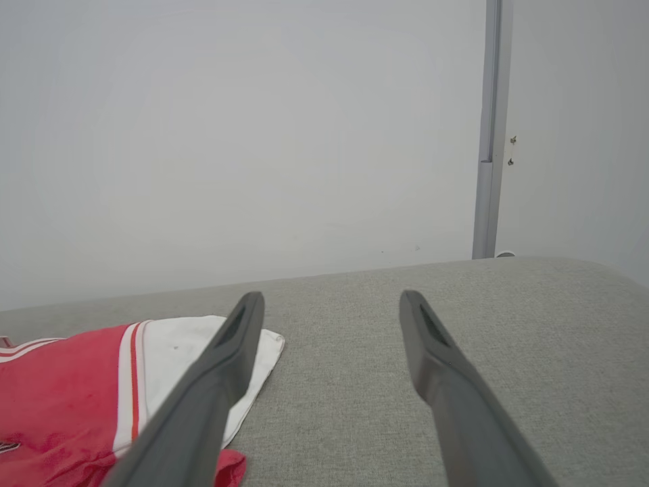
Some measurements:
How far away from the viewer does the spot at (389,410) sit in cm? Answer in a sentence.
It's 24.3 centimeters away.
Where in the image can you see a pale wall? If something is missing from the image, reply 'none'.
(161,135)
distance camera the spot at (119,397)
Measure in cm. Tell me briefly.
22.9 centimeters, roughly.
